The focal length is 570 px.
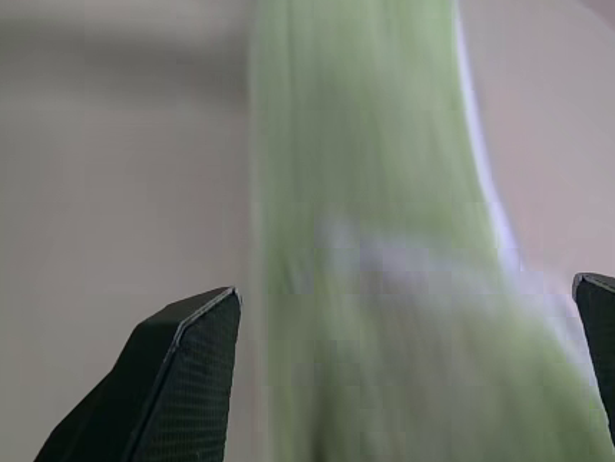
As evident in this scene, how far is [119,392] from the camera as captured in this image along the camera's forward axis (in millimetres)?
66

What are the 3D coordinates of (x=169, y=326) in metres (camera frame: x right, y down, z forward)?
(-0.018, 0.013, 0.077)

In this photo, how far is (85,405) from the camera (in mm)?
66

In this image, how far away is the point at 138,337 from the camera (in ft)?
0.248

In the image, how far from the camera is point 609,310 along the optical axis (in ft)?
0.284

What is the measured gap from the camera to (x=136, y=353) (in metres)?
0.072

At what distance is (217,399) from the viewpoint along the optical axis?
89 millimetres

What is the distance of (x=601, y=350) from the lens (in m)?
0.089

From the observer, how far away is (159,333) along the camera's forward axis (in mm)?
75

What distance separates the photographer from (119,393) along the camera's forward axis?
0.066 metres
